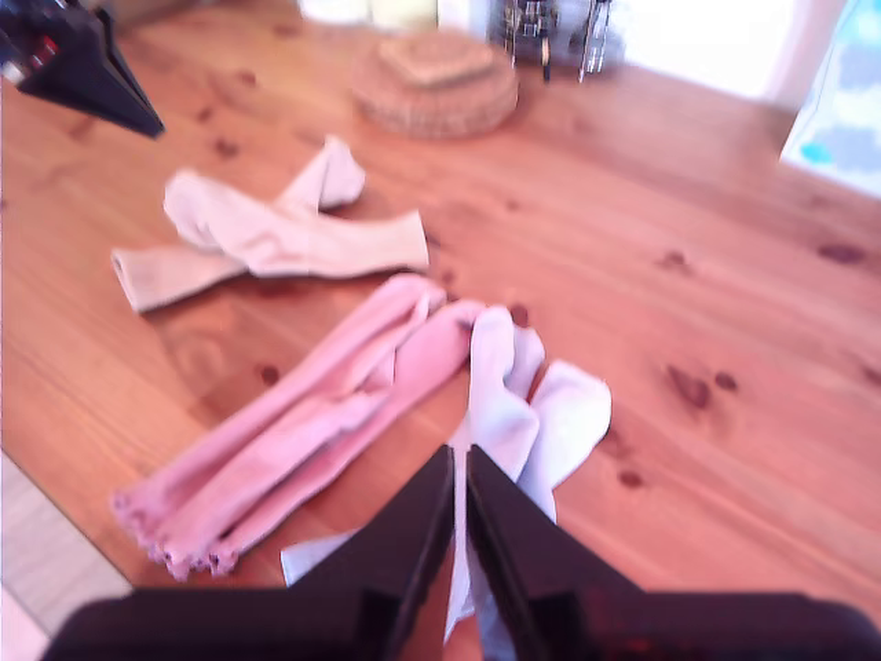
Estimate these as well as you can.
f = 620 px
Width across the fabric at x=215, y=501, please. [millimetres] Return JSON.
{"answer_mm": 67}
